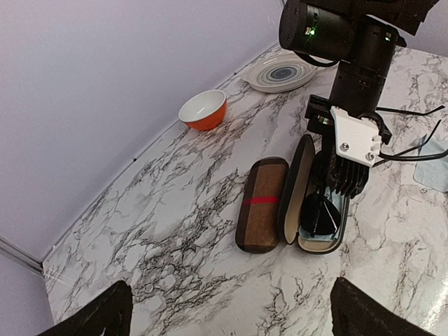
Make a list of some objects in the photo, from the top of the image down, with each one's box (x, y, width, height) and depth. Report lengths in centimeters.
1. white plate: [241, 54, 76, 39]; 57.0 cm
2. orange white bowl: [178, 90, 49, 41]; 55.4 cm
3. open glasses case: [277, 134, 72, 120]; 27.9 cm
4. brown wooden case: [235, 158, 53, 95]; 29.4 cm

